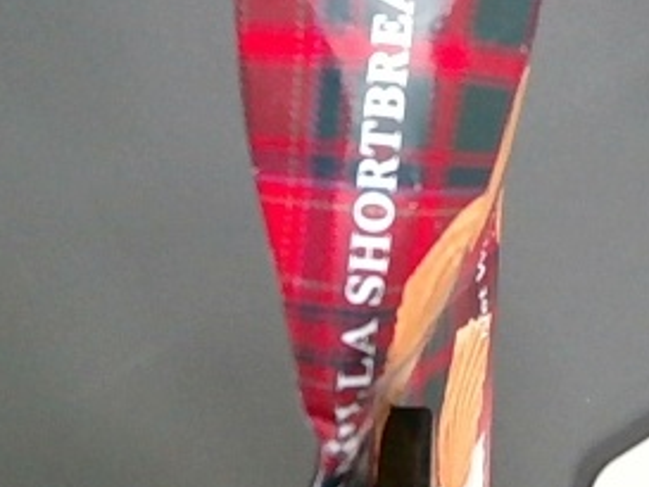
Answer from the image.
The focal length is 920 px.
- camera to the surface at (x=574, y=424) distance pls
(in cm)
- That's 54 centimeters.
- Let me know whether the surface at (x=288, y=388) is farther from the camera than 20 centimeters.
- Yep
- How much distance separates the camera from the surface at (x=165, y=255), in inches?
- About 22 inches.
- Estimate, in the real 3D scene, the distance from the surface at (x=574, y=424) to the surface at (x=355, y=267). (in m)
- About 0.47 meters apart.
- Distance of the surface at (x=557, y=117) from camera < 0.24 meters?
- Nope
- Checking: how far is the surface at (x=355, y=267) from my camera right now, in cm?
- Looks like 10 centimeters.
